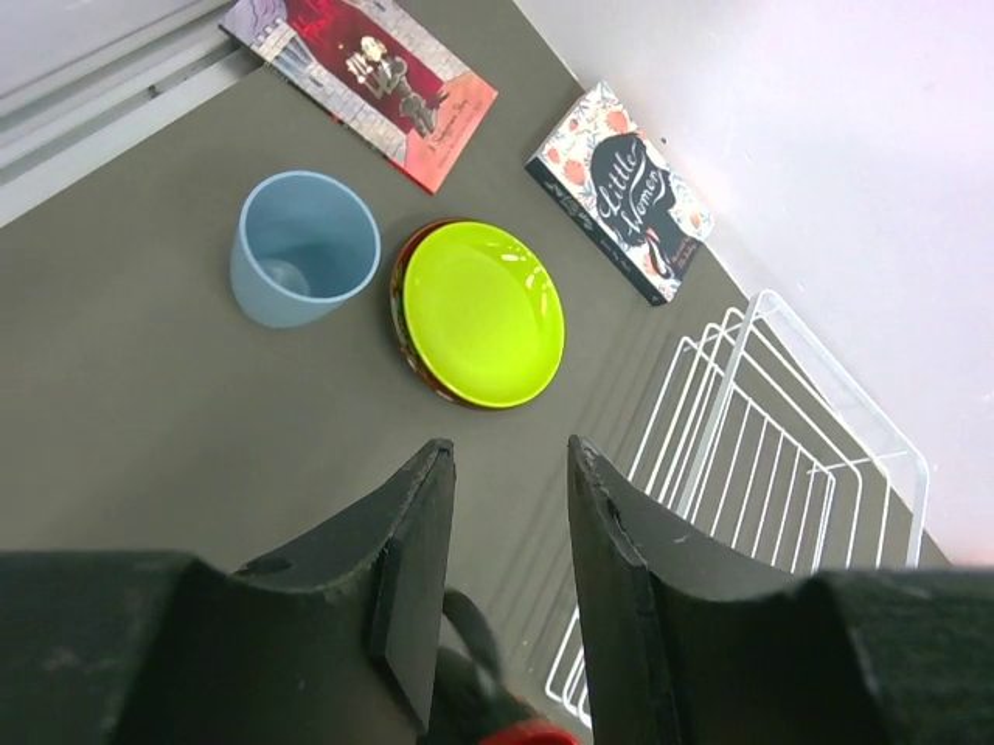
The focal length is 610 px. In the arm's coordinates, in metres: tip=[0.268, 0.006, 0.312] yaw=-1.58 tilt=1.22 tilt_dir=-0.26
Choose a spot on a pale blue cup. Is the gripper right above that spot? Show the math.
Pale blue cup: at (305, 255)
Going straight down, the gripper lands at: (256, 507)
Gap right in the picture ~ 0.009 m
Gap up in the picture ~ 0.170 m
Picture right, in the arm's axes = (cos(yaw), sin(yaw)) = (cos(-1.58), sin(-1.58)) = (-0.009, -1.000)
Picture up, in the arm's axes = (-sin(yaw), cos(yaw)) = (1.000, -0.009)
Move = gap right * picture right + gap up * picture up = 0.009 * (-0.009, -1.000) + 0.170 * (1.000, -0.009) = (0.170, -0.011) m
New position = tip + move = (0.268, 0.006) + (0.170, -0.011) = (0.438, -0.005) m
Length of the move = sqrt(0.170**2 + (-0.011)**2) = 0.170 m
Lined up (within 0.02 m)? 0.170 >= 0.02, so no
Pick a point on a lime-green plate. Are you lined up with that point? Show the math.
Lime-green plate: at (482, 301)
Going straight down, the gripper lands at: (256, 507)
Gap right in the picture ~ 0.152 m
Gap up in the picture ~ 0.167 m
Picture right, in the arm's axes = (cos(yaw), sin(yaw)) = (cos(-1.58), sin(-1.58)) = (-0.009, -1.000)
Picture up, in the arm's axes = (-sin(yaw), cos(yaw)) = (1.000, -0.009)
Move = gap right * picture right + gap up * picture up = 0.152 * (-0.009, -1.000) + 0.167 * (1.000, -0.009) = (0.166, -0.154) m
New position = tip + move = (0.268, 0.006) + (0.166, -0.154) = (0.434, -0.148) m
Length of the move = sqrt(0.166**2 + (-0.154)**2) = 0.226 m
Lined up (within 0.02 m)? 0.226 >= 0.02, so no
